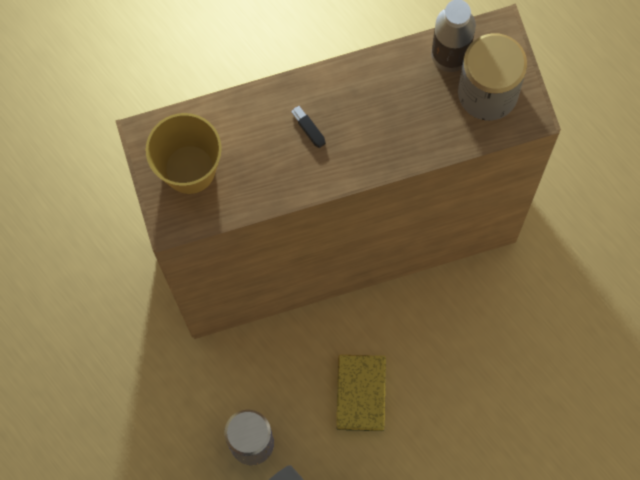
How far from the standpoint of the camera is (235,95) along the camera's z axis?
2.09 metres

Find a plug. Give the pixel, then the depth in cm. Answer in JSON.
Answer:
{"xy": [309, 127], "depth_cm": 206.1}

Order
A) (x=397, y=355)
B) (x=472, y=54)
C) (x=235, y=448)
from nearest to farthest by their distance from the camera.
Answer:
(x=472, y=54)
(x=235, y=448)
(x=397, y=355)

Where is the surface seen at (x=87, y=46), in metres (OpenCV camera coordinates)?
(-0.368, -0.306, 2.683)

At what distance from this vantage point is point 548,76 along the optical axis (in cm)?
265.9

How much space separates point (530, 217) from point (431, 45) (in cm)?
57.6

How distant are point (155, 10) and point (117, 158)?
252 millimetres

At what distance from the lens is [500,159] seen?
2104mm

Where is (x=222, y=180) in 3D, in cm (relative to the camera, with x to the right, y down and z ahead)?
(-11.9, -7.2, 205.9)

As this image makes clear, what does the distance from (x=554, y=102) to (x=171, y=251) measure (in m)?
0.84

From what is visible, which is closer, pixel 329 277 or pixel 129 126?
pixel 129 126

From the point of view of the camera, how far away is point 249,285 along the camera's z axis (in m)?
2.34

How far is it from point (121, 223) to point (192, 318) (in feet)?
0.85

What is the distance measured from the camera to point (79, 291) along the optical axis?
101.73 inches

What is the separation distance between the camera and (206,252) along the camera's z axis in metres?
2.11

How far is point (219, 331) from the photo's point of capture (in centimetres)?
256.4

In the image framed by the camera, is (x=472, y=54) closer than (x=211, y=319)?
Yes

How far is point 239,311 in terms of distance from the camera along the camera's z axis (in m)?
2.48
